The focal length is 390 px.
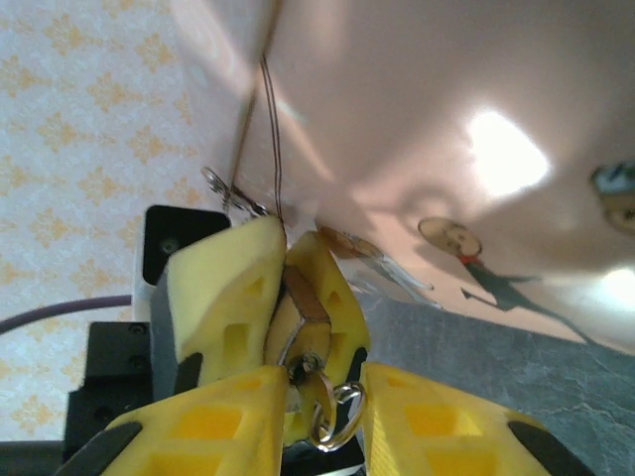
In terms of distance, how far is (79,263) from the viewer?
58.2cm

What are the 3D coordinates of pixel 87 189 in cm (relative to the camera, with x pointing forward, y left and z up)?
(58.0, 35.2, 6.8)

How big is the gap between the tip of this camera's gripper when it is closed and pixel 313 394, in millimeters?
11

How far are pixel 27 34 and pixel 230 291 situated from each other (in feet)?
2.226

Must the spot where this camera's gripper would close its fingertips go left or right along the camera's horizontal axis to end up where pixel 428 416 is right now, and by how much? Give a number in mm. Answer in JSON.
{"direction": "right", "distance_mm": 19}

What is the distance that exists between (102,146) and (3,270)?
0.749 ft

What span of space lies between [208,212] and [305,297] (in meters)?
0.112

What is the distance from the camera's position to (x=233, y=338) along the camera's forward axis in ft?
0.317

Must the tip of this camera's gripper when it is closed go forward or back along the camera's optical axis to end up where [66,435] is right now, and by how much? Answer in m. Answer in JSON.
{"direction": "forward", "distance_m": 0.024}

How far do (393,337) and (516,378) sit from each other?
14.6 cm

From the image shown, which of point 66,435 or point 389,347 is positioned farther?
point 389,347

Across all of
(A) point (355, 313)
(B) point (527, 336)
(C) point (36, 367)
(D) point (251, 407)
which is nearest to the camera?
(D) point (251, 407)

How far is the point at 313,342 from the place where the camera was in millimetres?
93

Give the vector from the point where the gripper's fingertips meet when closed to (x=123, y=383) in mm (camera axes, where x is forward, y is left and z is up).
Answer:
(40, 69, -17)

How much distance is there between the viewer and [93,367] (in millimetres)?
131

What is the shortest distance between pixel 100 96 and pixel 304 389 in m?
0.631

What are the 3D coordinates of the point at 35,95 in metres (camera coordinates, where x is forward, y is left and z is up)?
(0.557, 0.415, 0.202)

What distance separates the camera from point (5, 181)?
0.553m

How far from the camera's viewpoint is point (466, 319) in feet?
0.811

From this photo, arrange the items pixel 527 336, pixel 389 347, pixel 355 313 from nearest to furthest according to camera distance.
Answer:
1. pixel 355 313
2. pixel 527 336
3. pixel 389 347

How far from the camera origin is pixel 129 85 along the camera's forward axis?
23.16 inches

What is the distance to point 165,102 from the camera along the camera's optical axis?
60.3 cm

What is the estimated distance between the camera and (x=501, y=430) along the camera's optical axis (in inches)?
2.37

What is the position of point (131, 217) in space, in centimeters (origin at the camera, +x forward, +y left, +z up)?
(59.8, 29.4, 2.6)

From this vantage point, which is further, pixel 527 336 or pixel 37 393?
pixel 37 393

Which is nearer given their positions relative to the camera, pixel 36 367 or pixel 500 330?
pixel 500 330

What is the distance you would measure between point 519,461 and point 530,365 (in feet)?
0.543
